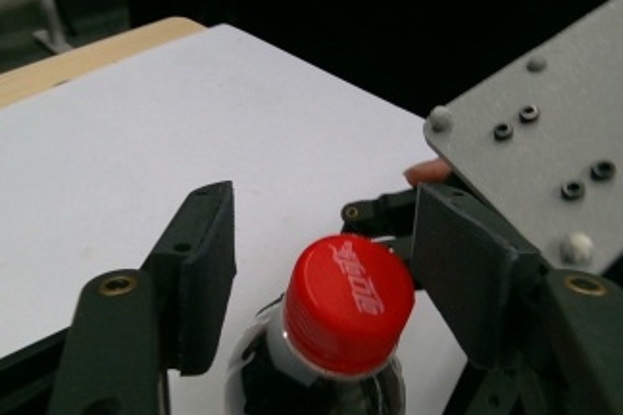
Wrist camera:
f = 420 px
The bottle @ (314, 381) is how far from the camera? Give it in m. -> 0.11 m.
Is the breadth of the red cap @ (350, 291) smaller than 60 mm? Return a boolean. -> True
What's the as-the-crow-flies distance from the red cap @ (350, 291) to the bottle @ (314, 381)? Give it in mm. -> 29 mm.
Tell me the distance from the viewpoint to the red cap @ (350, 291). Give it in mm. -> 102 mm.
